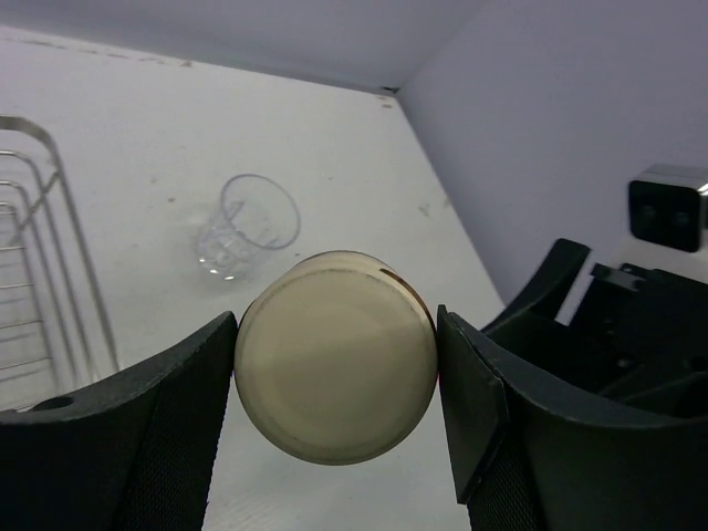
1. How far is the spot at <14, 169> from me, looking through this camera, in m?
0.376
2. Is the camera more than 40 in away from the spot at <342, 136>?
no
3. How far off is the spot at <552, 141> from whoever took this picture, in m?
0.741
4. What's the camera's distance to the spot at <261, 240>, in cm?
46.4
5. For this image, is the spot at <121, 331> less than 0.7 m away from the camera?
yes
